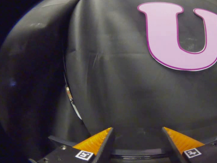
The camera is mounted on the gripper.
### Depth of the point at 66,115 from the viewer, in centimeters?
30.7 cm

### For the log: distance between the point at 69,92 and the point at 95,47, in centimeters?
18.7 cm

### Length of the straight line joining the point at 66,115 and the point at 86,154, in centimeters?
27.7 cm

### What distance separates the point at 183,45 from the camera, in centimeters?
22.2 cm

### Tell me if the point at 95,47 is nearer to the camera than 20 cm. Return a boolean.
false

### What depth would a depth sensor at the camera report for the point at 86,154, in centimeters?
6.8 cm

